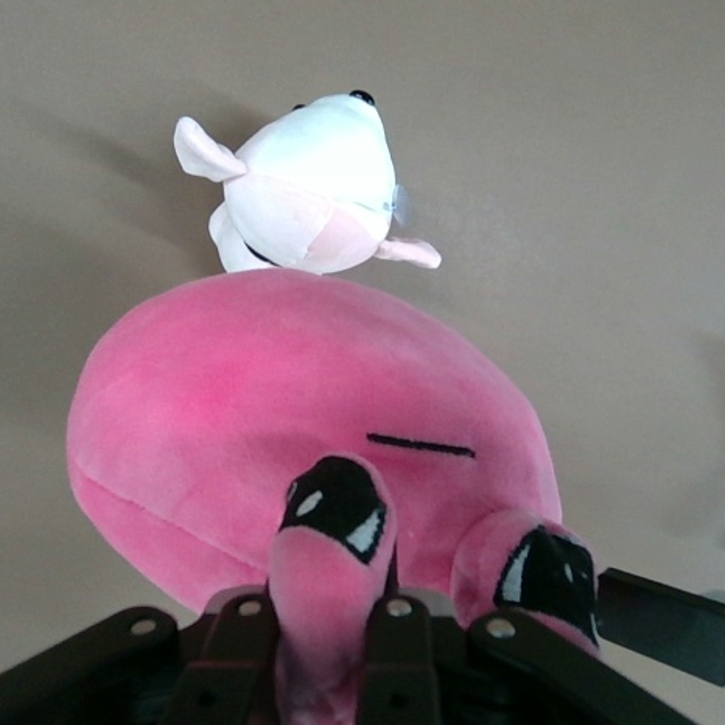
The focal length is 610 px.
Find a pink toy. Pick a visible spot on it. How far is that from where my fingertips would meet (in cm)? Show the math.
Where the fingertips would meet: at (338, 586), depth ≈ 16.4 cm
Pink toy: at (227, 383), depth ≈ 17.9 cm
Forward = object depth - fingertip depth = 17.9 - 16.4 = 1.5 cm
Right of the fingertips ≈ -3.4 cm
Down from the fingertips ≈ -5.5 cm
Total distance = √(forward² + right² + down²) = √(1.5² + (-3.4)² + (-5.5)²) = 6.6 cm
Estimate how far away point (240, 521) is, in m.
0.168
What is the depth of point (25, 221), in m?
0.434
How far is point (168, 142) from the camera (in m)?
0.451
